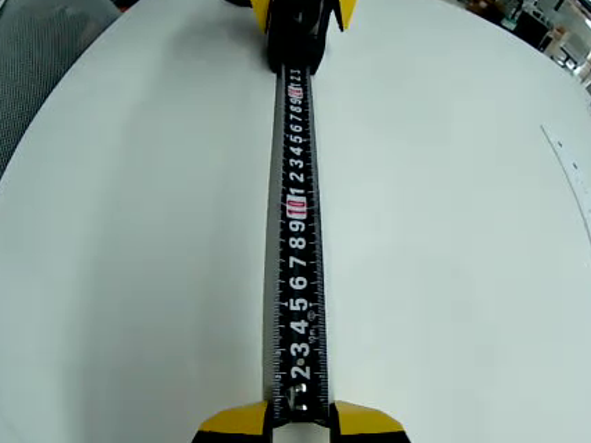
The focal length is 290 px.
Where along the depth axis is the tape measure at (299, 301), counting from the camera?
Around 13.0 cm
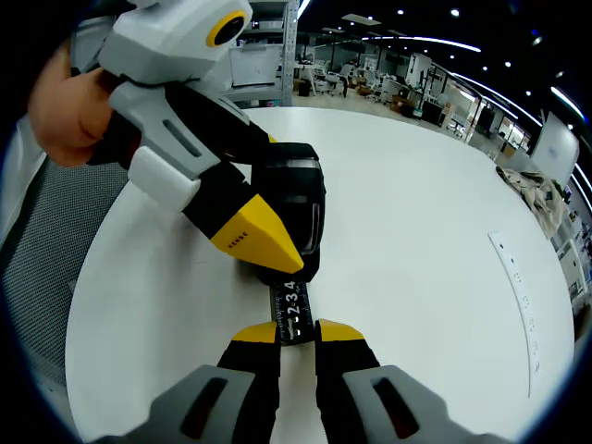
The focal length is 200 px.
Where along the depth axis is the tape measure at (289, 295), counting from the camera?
Around 12.6 cm
